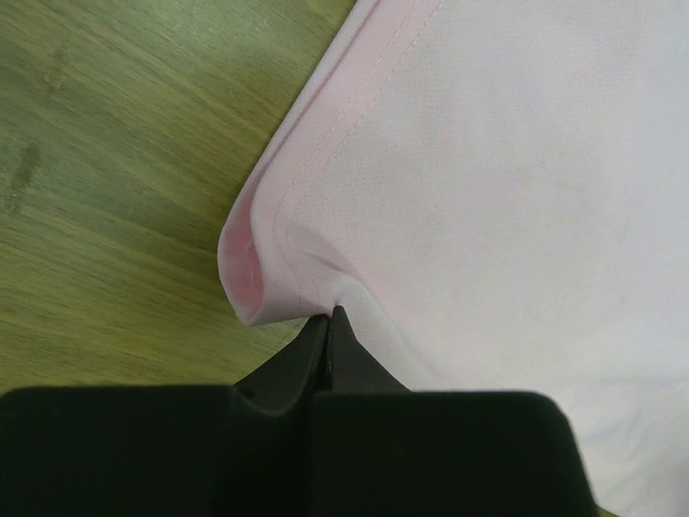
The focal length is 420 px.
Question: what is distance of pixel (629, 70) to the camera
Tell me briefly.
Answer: Looking through the camera, pixel (629, 70) is about 16.6 centimeters away.

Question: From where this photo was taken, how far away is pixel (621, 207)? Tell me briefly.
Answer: The camera is separated from pixel (621, 207) by 19.1 centimeters.

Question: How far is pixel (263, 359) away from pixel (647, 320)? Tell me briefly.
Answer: Going straight from pixel (263, 359) to pixel (647, 320) covers 20.1 centimeters.

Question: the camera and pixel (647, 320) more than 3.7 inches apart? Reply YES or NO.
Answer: YES

